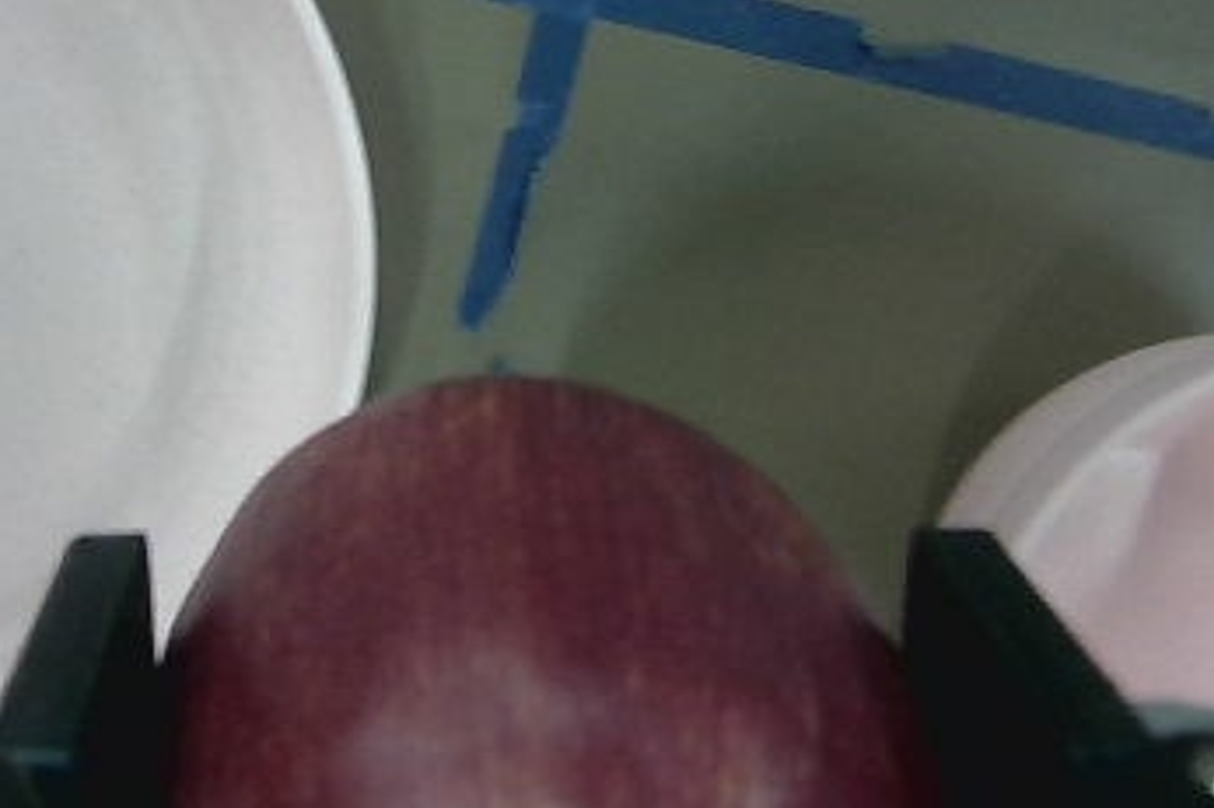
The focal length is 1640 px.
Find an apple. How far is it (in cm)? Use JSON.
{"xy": [547, 760], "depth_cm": 12.1}
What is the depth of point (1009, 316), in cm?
30.9
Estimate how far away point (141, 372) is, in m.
0.280
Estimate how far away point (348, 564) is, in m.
0.141
